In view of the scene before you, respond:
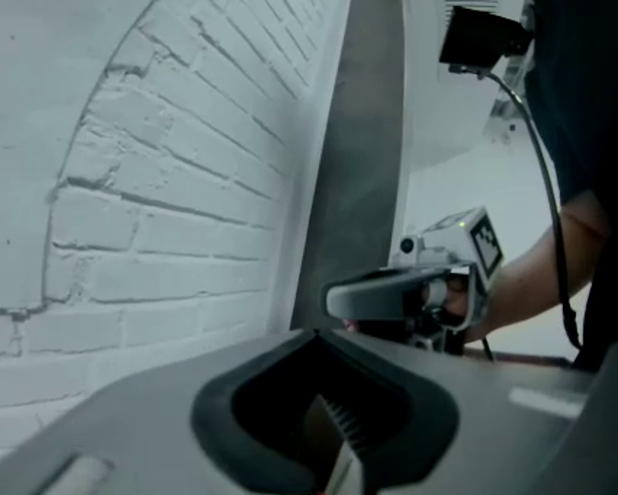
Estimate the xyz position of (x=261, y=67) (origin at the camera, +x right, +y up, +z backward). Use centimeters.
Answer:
(-8.7, 33.4, -32.3)

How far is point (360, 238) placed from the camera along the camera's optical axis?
17.94 inches

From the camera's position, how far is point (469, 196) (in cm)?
192.5

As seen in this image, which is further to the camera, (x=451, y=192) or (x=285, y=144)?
(x=451, y=192)

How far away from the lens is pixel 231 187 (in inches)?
13.65

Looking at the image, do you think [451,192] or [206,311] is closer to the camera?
[206,311]

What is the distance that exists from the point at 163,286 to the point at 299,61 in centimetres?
54.2

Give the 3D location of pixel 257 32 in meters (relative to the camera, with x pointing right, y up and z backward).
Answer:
(-0.093, 0.391, -0.284)

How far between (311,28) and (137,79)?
1.605ft

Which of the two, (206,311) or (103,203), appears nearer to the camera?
(103,203)

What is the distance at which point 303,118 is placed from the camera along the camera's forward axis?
18.53 inches

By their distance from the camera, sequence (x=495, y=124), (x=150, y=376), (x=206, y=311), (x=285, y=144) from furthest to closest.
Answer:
(x=495, y=124), (x=285, y=144), (x=206, y=311), (x=150, y=376)

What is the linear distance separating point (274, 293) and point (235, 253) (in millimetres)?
162

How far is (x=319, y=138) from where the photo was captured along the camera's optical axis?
50.1cm

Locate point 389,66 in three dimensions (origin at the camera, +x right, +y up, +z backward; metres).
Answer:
(0.210, 0.455, -0.429)

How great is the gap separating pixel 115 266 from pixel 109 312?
5.9cm

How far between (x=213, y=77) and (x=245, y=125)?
9.8 cm

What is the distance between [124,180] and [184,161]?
0.286ft

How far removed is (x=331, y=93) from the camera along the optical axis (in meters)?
0.493

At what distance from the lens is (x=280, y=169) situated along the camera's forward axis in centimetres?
44.6

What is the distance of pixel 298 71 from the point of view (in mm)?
412

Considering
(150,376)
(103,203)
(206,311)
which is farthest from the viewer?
(206,311)

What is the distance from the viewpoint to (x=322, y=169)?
499 mm
